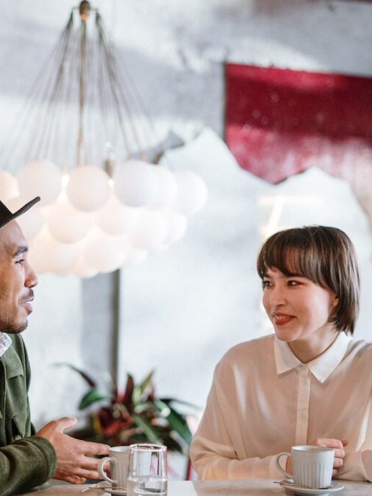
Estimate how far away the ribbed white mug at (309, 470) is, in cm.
164.2
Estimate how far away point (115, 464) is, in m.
1.568
